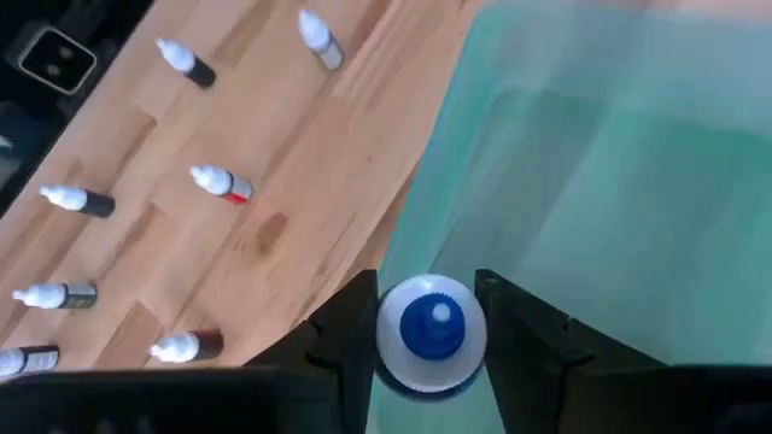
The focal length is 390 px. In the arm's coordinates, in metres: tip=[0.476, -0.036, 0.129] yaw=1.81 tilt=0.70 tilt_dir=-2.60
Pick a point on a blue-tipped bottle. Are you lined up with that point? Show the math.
Blue-tipped bottle: at (430, 324)
Spot straight below the gripper: (430, 285)
Error right in the picture ≈ 0.003 m
Error up in the picture ≈ -0.011 m
Picture right, in the arm's axes = (cos(yaw), sin(yaw)) = (cos(1.81), sin(1.81)) = (-0.237, 0.972)
Picture up, in the arm's axes = (-sin(yaw), cos(yaw)) = (-0.972, -0.237)
Move = error right * picture right + error up * picture up = 0.003 * (-0.237, 0.972) + (-0.011) * (-0.972, -0.237) = (0.010, 0.006) m
Goal = tip + move = (0.476, -0.036) + (0.010, 0.006) = (0.486, -0.030) m
Distance to move = sqrt(0.010^2 + 0.006^2) = 0.012 m
Lined up (within 0.02 m)? 0.012 < 0.02, so yes
